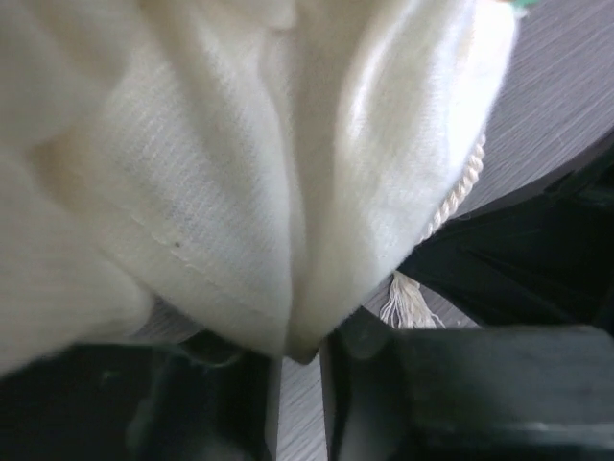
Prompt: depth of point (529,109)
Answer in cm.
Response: 22.9 centimetres

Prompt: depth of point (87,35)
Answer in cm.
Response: 6.0 centimetres

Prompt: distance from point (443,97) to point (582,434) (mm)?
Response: 61 millimetres

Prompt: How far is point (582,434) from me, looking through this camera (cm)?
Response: 2.9 centimetres

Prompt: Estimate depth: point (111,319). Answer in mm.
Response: 68 millimetres

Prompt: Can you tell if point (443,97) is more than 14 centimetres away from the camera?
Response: Nope

